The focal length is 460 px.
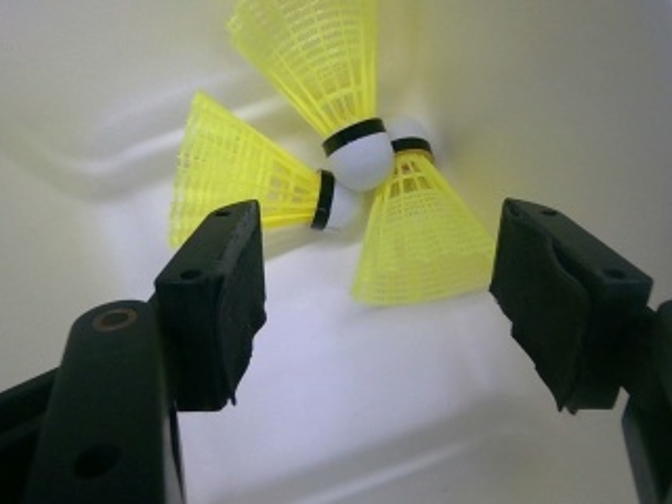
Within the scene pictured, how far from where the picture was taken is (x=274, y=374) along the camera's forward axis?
216mm

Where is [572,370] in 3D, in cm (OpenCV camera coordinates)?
(4.3, 2.1, 8.1)

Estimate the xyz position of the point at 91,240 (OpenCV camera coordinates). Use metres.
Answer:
(-0.115, -0.005, 0.218)

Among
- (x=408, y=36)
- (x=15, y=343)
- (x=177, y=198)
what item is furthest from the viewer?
(x=15, y=343)

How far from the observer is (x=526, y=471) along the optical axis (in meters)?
0.21

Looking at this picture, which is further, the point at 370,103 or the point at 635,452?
the point at 370,103

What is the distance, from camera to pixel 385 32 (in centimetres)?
19.9

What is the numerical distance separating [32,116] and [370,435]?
20.6 cm

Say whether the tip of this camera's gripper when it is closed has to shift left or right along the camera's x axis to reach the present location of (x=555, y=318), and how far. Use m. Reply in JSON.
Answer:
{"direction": "right", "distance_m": 0.034}

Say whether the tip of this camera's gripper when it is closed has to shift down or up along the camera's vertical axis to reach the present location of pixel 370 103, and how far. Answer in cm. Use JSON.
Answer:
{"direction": "up", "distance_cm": 5.4}

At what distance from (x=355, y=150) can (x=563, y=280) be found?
0.369ft

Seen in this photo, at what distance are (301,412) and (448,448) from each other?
0.233ft

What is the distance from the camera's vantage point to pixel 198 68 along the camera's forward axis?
21.4 cm

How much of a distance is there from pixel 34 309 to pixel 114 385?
189 mm

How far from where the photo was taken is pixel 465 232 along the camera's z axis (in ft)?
0.54

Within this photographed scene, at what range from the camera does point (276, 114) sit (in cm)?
22.0

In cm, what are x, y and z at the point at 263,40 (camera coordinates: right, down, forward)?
(-2.8, -8.1, 17.6)

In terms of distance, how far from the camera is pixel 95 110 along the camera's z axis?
213 millimetres

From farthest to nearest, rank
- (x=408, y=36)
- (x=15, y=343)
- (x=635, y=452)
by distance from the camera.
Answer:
(x=15, y=343) → (x=408, y=36) → (x=635, y=452)

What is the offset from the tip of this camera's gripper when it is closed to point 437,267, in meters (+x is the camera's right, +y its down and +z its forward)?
(0.030, 0.010, 0.062)

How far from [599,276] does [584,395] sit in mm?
23

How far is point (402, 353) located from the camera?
8.47 inches

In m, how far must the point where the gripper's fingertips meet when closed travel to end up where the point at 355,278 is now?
0.09

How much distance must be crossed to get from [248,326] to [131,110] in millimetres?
166

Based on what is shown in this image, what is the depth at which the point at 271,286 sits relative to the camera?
0.712 ft

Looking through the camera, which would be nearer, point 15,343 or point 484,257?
point 484,257

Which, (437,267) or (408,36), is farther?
(408,36)
